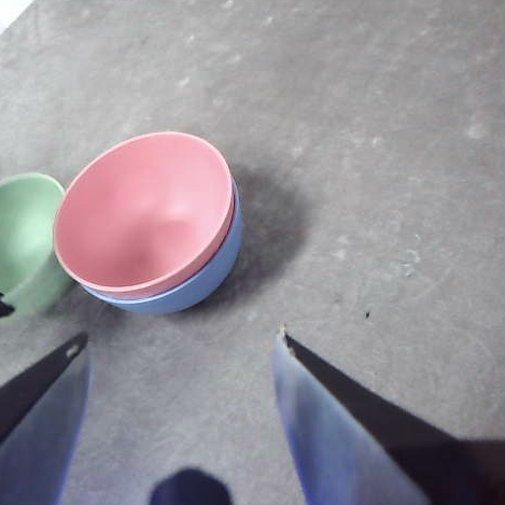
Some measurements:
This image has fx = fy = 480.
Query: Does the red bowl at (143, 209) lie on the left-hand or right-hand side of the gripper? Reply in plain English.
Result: To reach the red bowl at (143, 209), the hand has to go left.
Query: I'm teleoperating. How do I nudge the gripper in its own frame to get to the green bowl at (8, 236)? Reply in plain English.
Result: The TCP reaches the green bowl at (8, 236) after a tool-frame translation of 177 mm to the left, 93 mm down and 350 mm forward.
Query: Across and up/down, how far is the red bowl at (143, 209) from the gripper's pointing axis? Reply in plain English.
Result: To center the red bowl at (143, 209) on the tool axis, the gripper moves 36 mm to the left and 56 mm down.
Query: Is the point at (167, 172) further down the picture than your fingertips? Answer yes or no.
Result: No.
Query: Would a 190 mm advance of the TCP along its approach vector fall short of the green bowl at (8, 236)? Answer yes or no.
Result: yes
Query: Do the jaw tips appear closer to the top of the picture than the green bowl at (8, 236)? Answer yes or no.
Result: No.
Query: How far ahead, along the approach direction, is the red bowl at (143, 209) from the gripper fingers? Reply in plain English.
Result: Only counting the approach direction, the red bowl at (143, 209) is forward of the fingertip plane by 321 mm.
